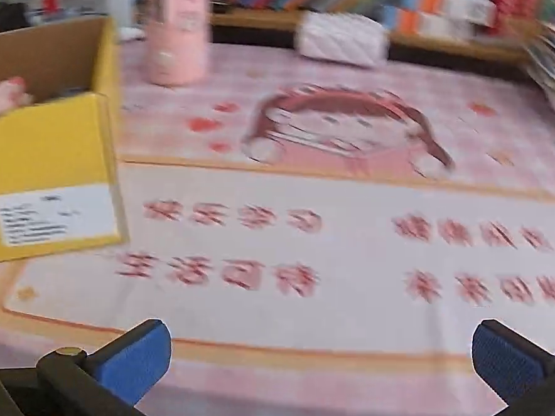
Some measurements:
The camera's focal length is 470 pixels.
(1) If you faced the camera, which of your ears, right or left, would be farther from the yellow cardboard box at pixel (x=20, y=184)?
Solution: left
(2) Which side border of the image, right or left, has less space between it and the yellow cardboard box at pixel (x=20, y=184)?
Solution: left
